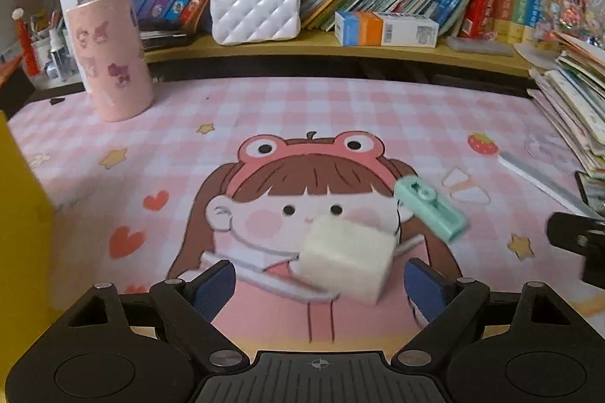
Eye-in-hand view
Q1. If this photo were flipped top to bottom, which half would the pink cylinder @ (111, 55) appear in, left or right?
A1. left

Q2. For a viewer looking at a mirror reflection of this photo, which item sits on the right-hand side, the mint green correction tape or the white purse?
A2. the white purse

Q3. To stack the mint green correction tape on top of the pink cylinder @ (111, 55), which way across the picture must the mint green correction tape be moved, left or right?
A3. left

Q4. When painting this scene from back to front, would the white cube-shaped block @ (345, 260) be painted after the pink cylinder @ (111, 55)?
A4. yes

Q5. A rope from the camera is just long enough to reach the mint green correction tape. Would it reach the white purse too?
A5. no

Q6. A scan reads the image's pixels row by row starting from the top. Which does it reach first, the white cube-shaped block @ (345, 260) or the white purse?
A6. the white purse

